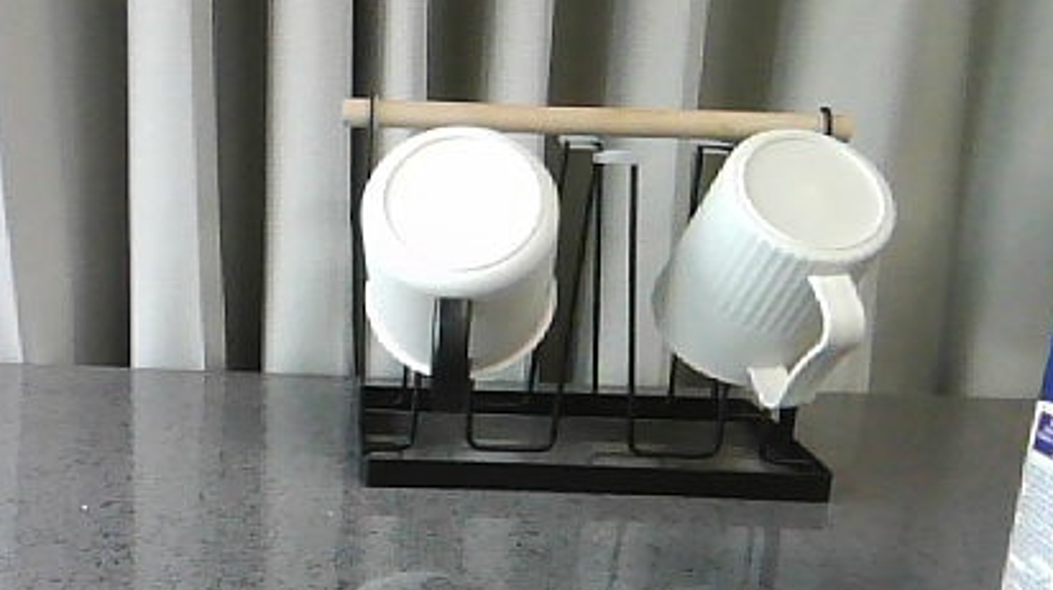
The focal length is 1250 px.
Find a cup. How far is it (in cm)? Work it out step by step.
Pixel: (757, 305)
Edges: (722, 380), (848, 146)
Size in pixels = √((848 - 722)² + (380 - 146)²) = 266 px
Physical size ≈ 11.7 cm
Distance = focal length × physical size / size in pixels = 1250 × 11.7 / 266 = 55.0 cm
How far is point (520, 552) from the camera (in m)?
0.52
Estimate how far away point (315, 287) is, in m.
0.76
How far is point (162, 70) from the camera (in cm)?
73.0
